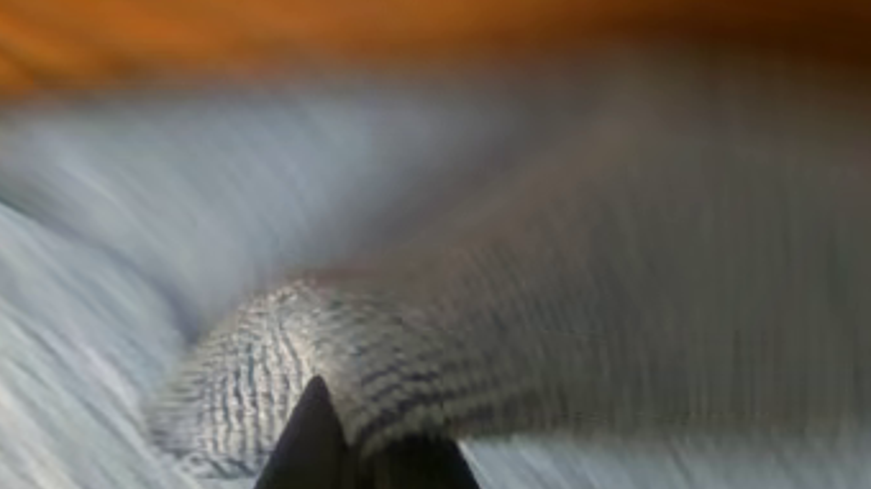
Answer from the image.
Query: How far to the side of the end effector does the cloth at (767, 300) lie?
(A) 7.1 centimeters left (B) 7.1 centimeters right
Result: B
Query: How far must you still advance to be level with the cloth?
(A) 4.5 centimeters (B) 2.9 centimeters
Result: A
